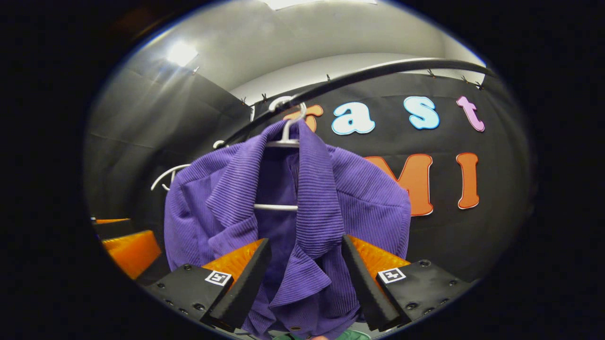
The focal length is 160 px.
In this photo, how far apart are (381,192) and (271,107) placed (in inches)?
9.03

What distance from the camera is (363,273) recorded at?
75 millimetres

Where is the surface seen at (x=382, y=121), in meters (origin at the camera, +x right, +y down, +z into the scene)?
(0.421, -0.318, 0.690)

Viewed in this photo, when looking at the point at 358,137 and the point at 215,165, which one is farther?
the point at 358,137

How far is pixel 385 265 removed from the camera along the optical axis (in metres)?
0.078

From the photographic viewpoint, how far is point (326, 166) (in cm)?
17.8

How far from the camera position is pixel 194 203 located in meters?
0.178

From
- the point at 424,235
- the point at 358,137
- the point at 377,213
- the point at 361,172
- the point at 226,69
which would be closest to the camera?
the point at 377,213

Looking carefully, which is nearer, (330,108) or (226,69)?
(330,108)

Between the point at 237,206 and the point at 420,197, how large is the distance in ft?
2.377

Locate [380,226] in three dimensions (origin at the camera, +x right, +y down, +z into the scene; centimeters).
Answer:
(9.7, 7.6, 16.5)

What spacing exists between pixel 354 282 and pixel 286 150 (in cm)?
21.1

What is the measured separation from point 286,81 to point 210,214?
211.5 centimetres

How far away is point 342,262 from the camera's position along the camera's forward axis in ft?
0.486

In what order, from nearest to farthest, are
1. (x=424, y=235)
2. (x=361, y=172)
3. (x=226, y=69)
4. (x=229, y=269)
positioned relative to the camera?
(x=229, y=269) < (x=361, y=172) < (x=424, y=235) < (x=226, y=69)

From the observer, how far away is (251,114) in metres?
1.217

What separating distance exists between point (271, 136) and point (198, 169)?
129 millimetres

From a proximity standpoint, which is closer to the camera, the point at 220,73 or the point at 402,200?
the point at 402,200

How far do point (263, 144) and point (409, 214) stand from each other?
0.745 feet

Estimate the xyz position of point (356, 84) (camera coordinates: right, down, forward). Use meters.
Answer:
(0.346, -0.666, 0.803)

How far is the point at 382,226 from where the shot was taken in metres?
0.163

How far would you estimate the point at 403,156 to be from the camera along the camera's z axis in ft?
2.012

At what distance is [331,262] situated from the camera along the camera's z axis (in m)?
0.151
